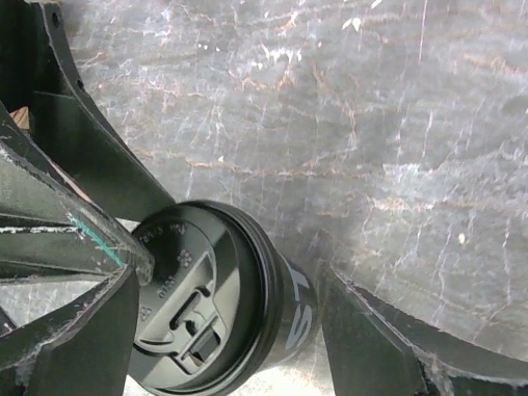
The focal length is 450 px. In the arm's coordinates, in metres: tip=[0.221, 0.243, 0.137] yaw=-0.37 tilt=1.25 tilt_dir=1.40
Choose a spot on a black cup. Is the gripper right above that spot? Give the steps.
Black cup: at (230, 317)
Where the gripper would land: (275, 292)
Gap right in the image ≈ -0.013 m
Gap up in the image ≈ -0.010 m
Image right, in the arm's axes = (cos(yaw), sin(yaw)) = (cos(-0.37), sin(-0.37)) = (0.932, -0.362)
Image up, in the arm's axes = (-sin(yaw), cos(yaw)) = (0.362, 0.932)
Move = gap right × image right + gap up × image up = -0.013 × (0.932, -0.362) + (-0.010) × (0.362, 0.932) = (-0.016, -0.005) m
Goal = tip + move = (0.221, 0.243) + (-0.016, -0.005) = (0.205, 0.238) m
Length of the move = √((-0.016)² + (-0.005)²) = 0.017 m
Lined up (within 0.02 m)? 0.017 < 0.02, so yes
